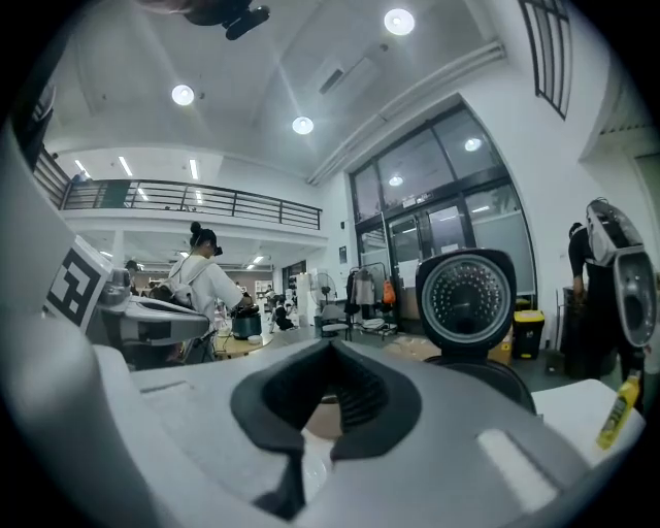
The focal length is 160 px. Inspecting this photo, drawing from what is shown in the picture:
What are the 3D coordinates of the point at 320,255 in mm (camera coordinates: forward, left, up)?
(4860, 363, 286)

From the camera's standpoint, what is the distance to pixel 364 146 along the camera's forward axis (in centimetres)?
334.7

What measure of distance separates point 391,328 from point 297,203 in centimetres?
402.5

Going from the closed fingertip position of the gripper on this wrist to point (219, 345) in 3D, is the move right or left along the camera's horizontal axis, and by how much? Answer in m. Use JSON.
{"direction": "left", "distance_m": 0.802}

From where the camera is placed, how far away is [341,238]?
4.093 metres

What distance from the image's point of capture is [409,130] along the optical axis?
264.6 cm

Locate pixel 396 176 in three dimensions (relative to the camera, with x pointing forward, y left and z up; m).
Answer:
(3.102, -1.467, 1.985)

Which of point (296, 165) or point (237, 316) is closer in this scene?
point (237, 316)

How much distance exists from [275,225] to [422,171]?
3.499 meters

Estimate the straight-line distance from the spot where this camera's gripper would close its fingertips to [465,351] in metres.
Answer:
0.436

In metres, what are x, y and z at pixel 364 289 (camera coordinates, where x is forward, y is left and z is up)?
(3.293, -0.710, -0.541)

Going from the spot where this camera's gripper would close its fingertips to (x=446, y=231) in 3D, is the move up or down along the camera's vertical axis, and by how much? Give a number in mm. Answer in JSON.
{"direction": "up", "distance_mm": 628}

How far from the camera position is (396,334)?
9.206 ft

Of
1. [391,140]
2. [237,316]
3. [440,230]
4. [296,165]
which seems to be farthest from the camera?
[296,165]

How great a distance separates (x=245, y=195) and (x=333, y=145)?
107.31 inches

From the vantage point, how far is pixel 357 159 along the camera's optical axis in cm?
363.2

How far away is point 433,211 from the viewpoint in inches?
98.25

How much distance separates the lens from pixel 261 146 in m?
3.357

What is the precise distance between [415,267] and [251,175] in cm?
466.1

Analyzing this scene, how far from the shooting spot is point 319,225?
4727 millimetres

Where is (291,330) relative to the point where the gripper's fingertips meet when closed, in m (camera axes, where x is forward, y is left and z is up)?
(3.899, 1.102, -1.768)

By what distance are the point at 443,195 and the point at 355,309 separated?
2.929 metres

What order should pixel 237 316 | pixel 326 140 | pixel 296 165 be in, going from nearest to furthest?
pixel 237 316, pixel 326 140, pixel 296 165

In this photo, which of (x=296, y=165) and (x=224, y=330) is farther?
(x=296, y=165)

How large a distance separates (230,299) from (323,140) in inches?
173.78

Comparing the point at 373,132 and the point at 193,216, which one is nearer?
the point at 193,216

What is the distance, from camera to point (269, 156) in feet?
12.152
